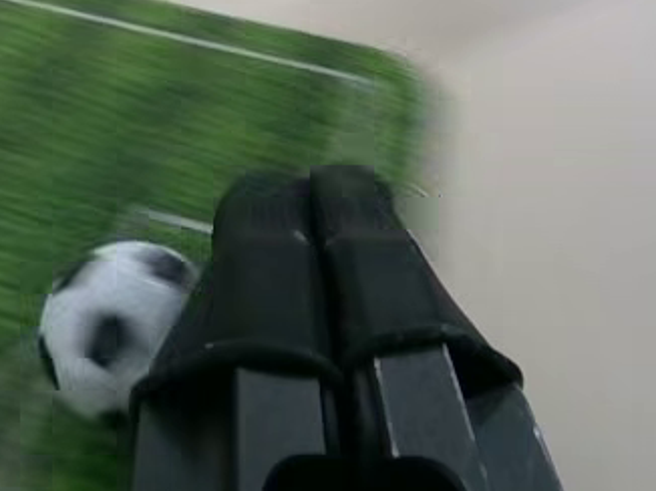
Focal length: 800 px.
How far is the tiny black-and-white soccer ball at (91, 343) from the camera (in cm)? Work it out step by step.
Real span ≈ 2.1 cm
Edges: (61, 399), (146, 244)
Span in the image = √((146 − 61)² + (399 − 244)²) = 177 px
Distance = focal length × real span ÷ span in the image = 800 × 2.1 ÷ 177 = 9.5 cm
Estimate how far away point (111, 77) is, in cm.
15.6
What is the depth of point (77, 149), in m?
0.140
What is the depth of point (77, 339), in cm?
9.3
